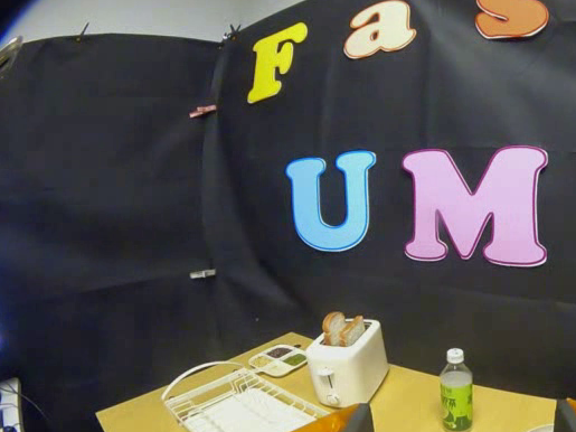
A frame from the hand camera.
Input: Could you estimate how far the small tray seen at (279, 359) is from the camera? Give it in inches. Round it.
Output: Somewhere near 39 in.
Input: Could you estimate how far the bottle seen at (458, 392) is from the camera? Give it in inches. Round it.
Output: Somewhere near 20 in.
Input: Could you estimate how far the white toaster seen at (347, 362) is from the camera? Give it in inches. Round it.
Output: Somewhere near 26 in.
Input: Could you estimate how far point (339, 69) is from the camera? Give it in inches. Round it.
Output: Somewhere near 40 in.
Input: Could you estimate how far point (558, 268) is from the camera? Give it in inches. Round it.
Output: Somewhere near 23 in.
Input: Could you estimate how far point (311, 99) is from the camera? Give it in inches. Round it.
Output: Somewhere near 43 in.
